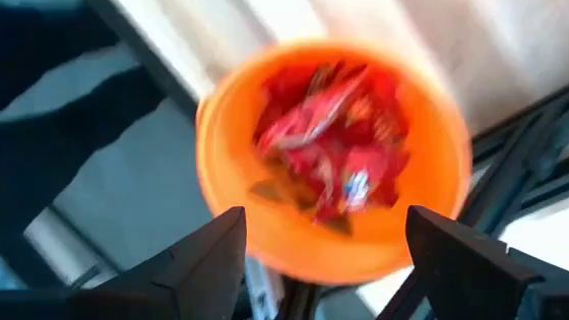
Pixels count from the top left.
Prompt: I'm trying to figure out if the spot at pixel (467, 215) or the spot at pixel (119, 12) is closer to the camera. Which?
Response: The spot at pixel (467, 215).

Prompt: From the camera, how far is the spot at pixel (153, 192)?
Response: 154.4 centimetres.

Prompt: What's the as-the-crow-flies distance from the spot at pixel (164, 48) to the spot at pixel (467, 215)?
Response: 27.5 centimetres.

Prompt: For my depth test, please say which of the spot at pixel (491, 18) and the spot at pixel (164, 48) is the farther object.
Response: The spot at pixel (164, 48).

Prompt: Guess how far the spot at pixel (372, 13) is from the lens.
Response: 24.5 centimetres.

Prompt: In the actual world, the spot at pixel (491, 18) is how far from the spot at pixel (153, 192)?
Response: 153.5 centimetres.

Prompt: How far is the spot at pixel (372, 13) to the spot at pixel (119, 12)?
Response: 21.7 centimetres.

